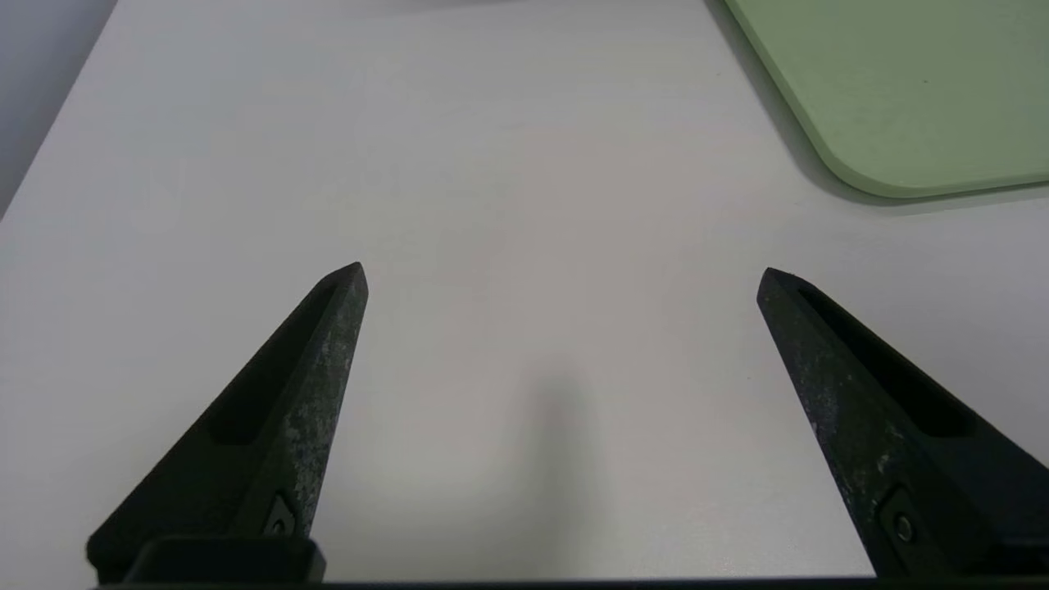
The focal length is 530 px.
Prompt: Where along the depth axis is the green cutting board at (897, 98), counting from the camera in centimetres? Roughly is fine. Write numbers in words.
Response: twenty-nine centimetres

